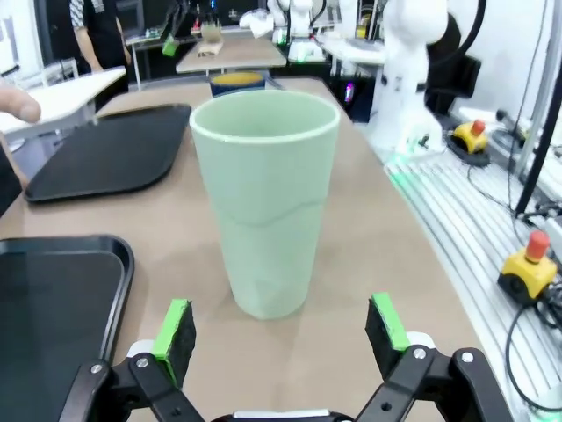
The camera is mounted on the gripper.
In this image, the depth of point (x=416, y=254) is roughly 0.311m.
In this image, the depth of point (x=379, y=300) is roughly 0.122m.
In this image, the depth of the tumbler at (x=264, y=198) is roughly 0.167m.
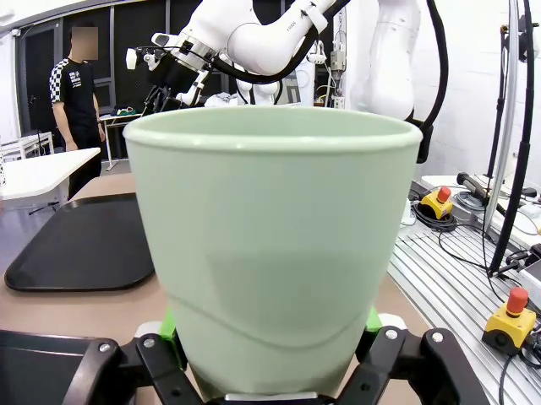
In this image, the depth of the tumbler at (x=270, y=245) is roughly 0.061m.
In this image, the depth of point (x=284, y=296) is roughly 0.068m.
In this image, the depth of point (x=485, y=240) is roughly 0.742m.
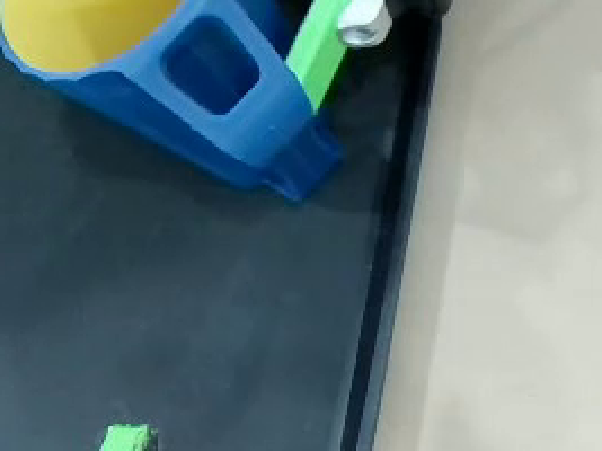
In this image, the depth of point (x=479, y=37) is roughly 0.308m.
In this image, the depth of point (x=183, y=321) is roughly 0.315m.
In this image, the depth of point (x=343, y=285) is roughly 0.296m.
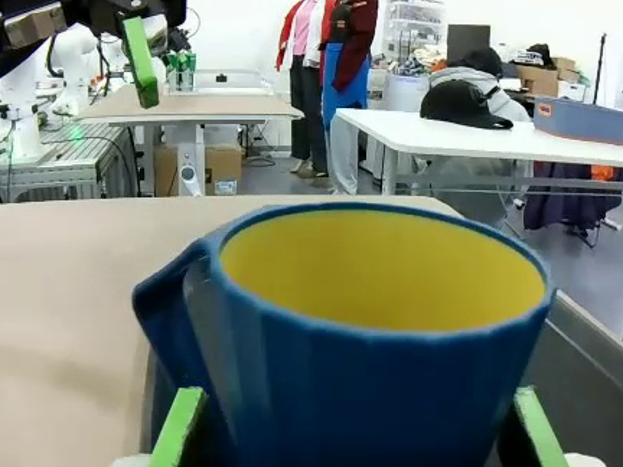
In this image, the depth of the mug at (x=367, y=368) is roughly 0.082m.
In this image, the depth of point (x=446, y=268) is roughly 0.124m.
In this image, the depth of point (x=323, y=105) is roughly 3.665m.
